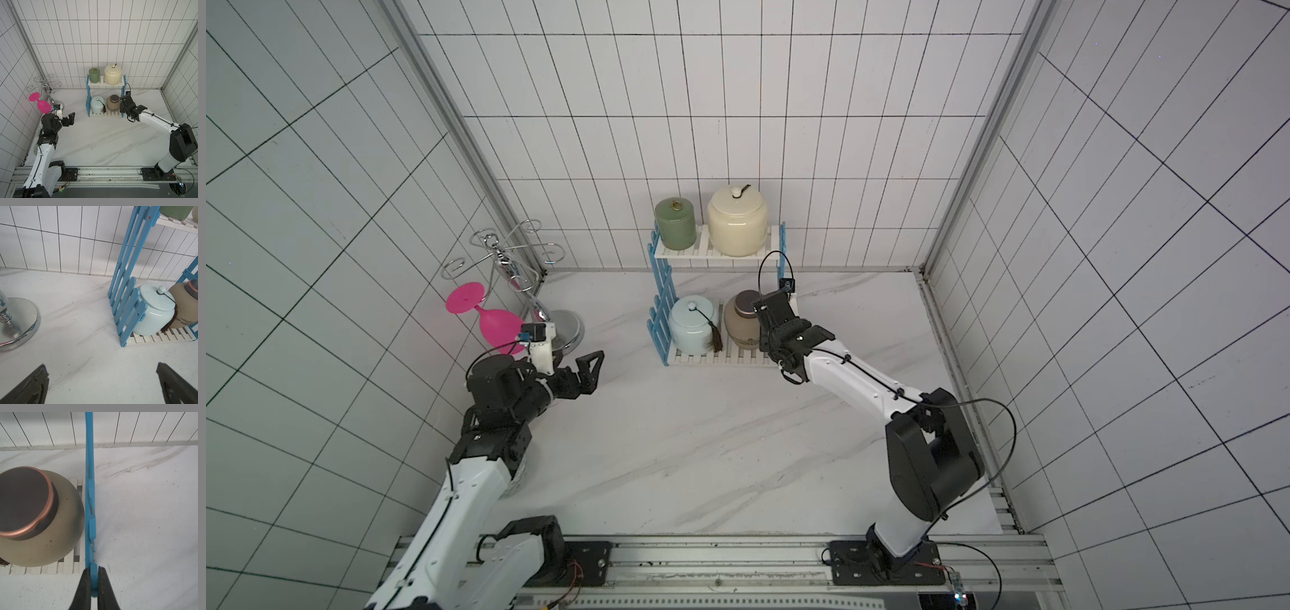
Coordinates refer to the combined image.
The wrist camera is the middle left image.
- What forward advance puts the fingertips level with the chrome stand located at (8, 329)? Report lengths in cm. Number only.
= 15.1
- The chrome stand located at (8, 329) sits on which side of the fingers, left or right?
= left
